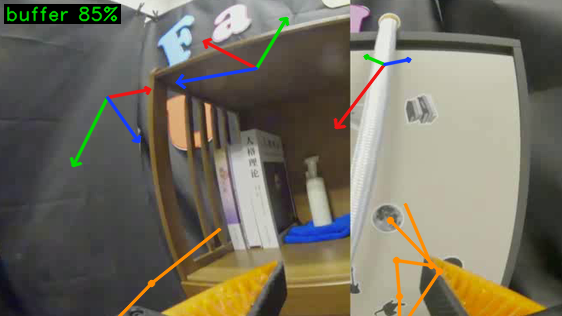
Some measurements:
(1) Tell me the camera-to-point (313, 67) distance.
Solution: 51.0 centimeters
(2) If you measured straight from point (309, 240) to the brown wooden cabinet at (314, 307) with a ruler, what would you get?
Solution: 22.8 centimeters
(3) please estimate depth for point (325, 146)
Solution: 68.0 centimeters
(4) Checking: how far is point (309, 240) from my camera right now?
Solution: 52.8 centimeters
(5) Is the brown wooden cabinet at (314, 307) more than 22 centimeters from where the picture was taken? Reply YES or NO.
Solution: YES
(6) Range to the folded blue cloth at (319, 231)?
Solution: 53.5 centimeters
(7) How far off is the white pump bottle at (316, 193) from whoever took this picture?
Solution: 62.2 centimeters
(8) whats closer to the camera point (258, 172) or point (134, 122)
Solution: point (258, 172)
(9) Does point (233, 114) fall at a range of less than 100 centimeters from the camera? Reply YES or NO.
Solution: YES
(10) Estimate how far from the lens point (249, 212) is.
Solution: 55.1 centimeters
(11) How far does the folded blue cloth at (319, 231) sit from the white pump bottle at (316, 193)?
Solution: 11.8 centimeters
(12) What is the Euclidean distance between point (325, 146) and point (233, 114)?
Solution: 25.6 centimeters
